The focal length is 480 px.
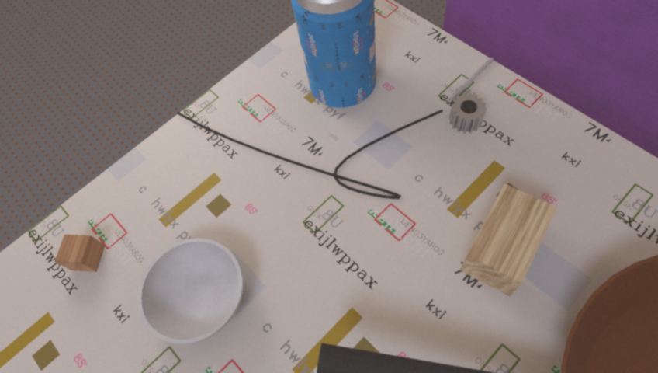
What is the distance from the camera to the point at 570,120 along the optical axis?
47.7 cm

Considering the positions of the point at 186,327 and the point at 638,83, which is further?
the point at 638,83

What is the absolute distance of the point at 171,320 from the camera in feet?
1.368

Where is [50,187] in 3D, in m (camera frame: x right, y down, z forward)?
(-0.871, 0.004, 1.502)

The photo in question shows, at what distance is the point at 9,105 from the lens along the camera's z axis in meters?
1.681

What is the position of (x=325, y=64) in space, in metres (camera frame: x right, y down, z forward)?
(-0.003, -0.114, 0.449)

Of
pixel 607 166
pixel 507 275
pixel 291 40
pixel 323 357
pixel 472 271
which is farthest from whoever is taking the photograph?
pixel 291 40

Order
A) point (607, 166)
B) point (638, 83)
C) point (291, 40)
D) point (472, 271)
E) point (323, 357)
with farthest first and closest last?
point (638, 83), point (291, 40), point (607, 166), point (472, 271), point (323, 357)

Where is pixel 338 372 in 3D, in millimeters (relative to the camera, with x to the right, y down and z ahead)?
(7, 126, 325)

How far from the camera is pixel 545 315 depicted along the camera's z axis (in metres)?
0.394

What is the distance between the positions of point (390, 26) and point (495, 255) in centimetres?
30.6

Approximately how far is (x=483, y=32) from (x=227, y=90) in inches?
20.10

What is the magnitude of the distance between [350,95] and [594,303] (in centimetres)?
28.4

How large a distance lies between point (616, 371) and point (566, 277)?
3.09 inches

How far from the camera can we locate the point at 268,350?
0.405 metres

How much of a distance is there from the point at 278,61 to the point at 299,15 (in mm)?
143

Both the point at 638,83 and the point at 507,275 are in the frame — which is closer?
the point at 507,275

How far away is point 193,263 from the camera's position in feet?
1.441

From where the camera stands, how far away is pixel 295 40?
22.26 inches

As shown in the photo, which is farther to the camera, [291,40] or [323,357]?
[291,40]

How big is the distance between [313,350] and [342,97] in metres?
0.247

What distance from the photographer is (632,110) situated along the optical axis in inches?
28.34

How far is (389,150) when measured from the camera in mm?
483
